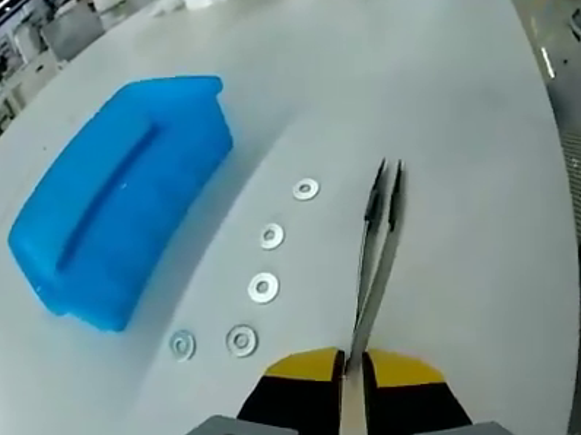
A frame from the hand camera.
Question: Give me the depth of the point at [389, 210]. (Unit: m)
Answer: roughly 0.162 m

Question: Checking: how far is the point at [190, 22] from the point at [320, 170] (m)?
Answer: roughly 0.501 m

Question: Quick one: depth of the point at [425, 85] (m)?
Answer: roughly 0.219 m

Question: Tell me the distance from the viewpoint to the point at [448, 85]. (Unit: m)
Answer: roughly 0.214 m

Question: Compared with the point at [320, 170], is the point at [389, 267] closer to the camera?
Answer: yes

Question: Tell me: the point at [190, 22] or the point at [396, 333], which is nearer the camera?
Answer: the point at [396, 333]

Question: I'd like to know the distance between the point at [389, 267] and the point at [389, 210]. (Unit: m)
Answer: roughly 0.034 m

